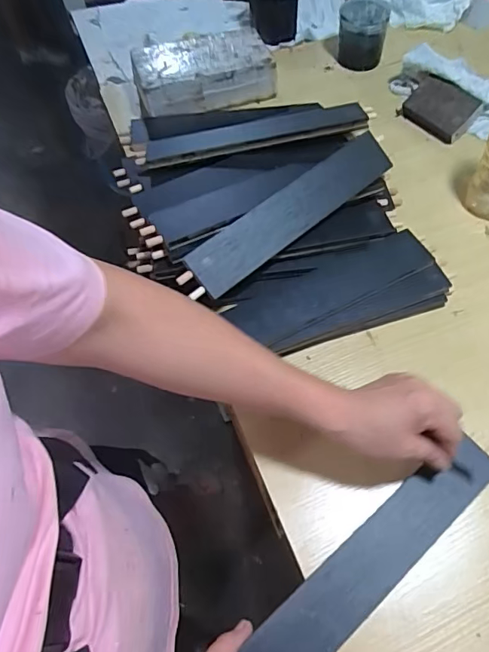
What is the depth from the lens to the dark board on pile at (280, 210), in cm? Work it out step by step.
Edge pixels: (197, 281), (380, 146)
Actual size across the view ≈ 26.5 cm
Apparent size = √((380 − 197)² + (281 − 146)²) = 227 px
Focal length ≈ 480 px
Depth = focal length × actual size ÷ apparent size = 480 × 26.5 ÷ 227 = 56.0 cm
